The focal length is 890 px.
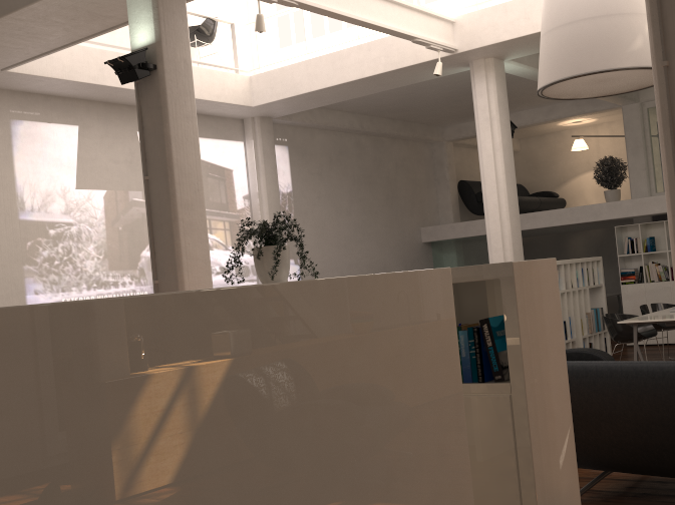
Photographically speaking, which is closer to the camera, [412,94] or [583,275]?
[583,275]

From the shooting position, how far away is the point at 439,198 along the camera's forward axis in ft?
69.4

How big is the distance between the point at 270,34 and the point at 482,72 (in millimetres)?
4790

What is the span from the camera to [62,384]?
2.49 metres

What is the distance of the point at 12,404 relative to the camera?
2.37 meters

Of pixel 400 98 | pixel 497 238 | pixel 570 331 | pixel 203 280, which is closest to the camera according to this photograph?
pixel 203 280

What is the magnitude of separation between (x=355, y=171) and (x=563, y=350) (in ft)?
45.7

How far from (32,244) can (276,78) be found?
4.71 metres

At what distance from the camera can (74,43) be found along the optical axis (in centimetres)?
1064

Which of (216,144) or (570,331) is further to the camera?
(216,144)

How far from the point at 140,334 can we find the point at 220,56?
42.1 ft

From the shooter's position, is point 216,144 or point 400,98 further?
point 400,98

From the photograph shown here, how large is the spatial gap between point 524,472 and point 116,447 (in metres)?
2.65

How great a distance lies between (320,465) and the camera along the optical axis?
10.8 ft

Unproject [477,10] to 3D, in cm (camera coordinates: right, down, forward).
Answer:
(196, -338, 1236)

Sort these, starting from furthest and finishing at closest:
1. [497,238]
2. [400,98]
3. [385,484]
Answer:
[400,98] → [497,238] → [385,484]

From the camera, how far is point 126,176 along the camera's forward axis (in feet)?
46.2

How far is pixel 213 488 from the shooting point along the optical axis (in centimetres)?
288

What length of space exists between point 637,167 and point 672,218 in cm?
1361

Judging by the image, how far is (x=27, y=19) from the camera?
31.8ft

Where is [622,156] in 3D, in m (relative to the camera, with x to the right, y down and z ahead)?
(7.27, -2.45, 22.31)

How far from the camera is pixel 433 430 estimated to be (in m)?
3.90

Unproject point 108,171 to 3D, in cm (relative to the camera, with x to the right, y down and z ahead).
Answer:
(-347, -123, 1384)
